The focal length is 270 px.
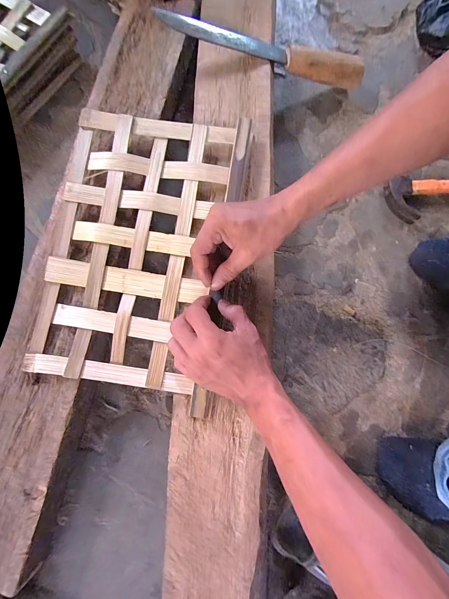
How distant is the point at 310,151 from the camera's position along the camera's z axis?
1.447ft

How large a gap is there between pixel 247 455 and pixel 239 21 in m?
0.62

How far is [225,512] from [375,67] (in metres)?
0.73

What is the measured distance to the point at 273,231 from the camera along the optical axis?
0.28m

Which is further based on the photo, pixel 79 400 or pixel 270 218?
pixel 79 400

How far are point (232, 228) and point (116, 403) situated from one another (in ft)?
0.93

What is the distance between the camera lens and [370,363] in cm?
38.9

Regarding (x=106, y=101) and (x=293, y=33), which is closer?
(x=106, y=101)

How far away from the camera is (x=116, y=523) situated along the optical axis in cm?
34.5

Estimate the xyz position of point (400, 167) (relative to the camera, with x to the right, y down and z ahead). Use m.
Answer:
(0.171, -0.128, 0.261)

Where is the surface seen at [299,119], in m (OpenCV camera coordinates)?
(0.127, -0.302, 0.451)

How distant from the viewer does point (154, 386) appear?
0.32 metres

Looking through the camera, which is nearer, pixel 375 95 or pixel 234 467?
pixel 234 467

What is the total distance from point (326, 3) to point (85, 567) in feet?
3.19

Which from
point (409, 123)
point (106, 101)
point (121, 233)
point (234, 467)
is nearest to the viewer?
point (409, 123)

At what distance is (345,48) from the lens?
0.49 metres

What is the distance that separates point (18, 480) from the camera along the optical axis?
1.007 ft

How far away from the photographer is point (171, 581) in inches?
11.25

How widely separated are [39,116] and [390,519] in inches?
25.77

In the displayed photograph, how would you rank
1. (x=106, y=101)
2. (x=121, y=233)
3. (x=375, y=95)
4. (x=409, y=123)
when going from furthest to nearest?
(x=375, y=95) → (x=106, y=101) → (x=121, y=233) → (x=409, y=123)

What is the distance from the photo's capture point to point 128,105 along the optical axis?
397mm

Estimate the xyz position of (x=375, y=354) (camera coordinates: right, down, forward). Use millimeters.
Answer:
(219, 80, 390)

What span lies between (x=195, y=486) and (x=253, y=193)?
0.38 m
